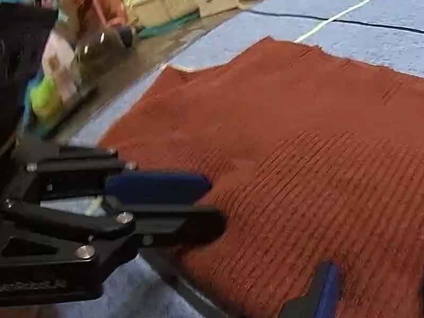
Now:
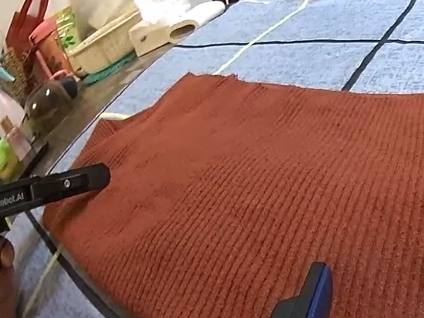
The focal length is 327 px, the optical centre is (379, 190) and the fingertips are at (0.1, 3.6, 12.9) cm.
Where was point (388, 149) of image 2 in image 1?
out of view
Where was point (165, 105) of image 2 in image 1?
[242, 65]
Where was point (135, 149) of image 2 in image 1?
[206, 104]
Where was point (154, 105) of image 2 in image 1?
[228, 63]
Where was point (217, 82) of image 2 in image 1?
[301, 51]
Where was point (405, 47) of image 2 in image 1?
out of view
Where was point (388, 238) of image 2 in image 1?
out of view
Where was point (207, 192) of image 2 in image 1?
[300, 158]
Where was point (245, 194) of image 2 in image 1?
[346, 165]
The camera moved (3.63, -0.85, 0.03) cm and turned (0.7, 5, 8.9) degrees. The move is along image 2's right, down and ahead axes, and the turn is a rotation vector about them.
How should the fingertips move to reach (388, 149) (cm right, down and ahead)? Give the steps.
Match in image 1: out of view, so can't triangulate
Depth by eye ≈ 17.7 cm
Right of the camera = (x - centre x) × depth / focal length = (388 - 379) × 17.7 / 327 = 0.5 cm
Down from the camera = (y - centre y) × depth / focal length = (149 - 190) × 17.7 / 327 = -2.2 cm
From the fingertips = (right, down, depth) - fingertips = (0.5, -2.2, 17.7) - (0.1, 3.6, 12.9) = (0.4, -5.8, 4.8) cm
Is that point where the fingertips would close? no
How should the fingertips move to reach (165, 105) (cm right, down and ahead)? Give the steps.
Match in image 1: (242, 65)
Lens distortion: too large to triangulate
Depth by eye ≈ 23.8 cm
Right of the camera ≈ -18.9 cm
Down from the camera ≈ -7.5 cm
From the fingertips = (right, down, depth) - fingertips = (-18.9, -7.5, 23.8) - (0.1, 3.6, 12.9) = (-19.0, -11.1, 10.9) cm
Is that point where the fingertips would close? no
